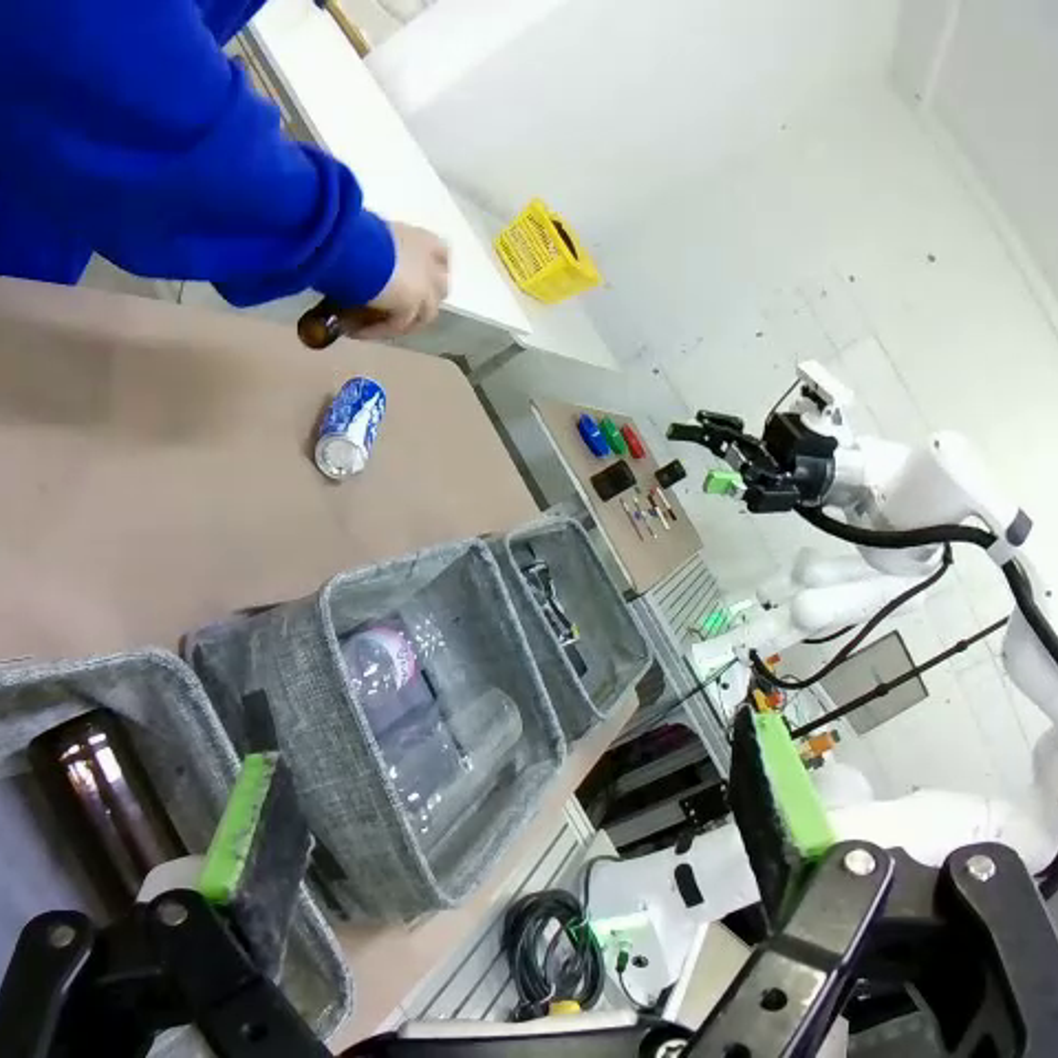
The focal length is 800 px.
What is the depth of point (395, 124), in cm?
173.4
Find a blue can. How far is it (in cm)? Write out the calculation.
Position in the image: (349, 428)
Edge pixels: (322, 419), (376, 437)
Apparent size = sqrt((376 - 322)^2 + (437 - 419)^2) = 57 px
True size ≈ 5.5 cm
Distance from the camera = focal length * true size / apparent size = 800 * 5.5 / 57 = 77.2 cm
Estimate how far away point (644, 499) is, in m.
2.505
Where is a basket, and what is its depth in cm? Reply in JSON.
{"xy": [545, 254], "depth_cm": 219.6}
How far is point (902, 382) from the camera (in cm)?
287.9
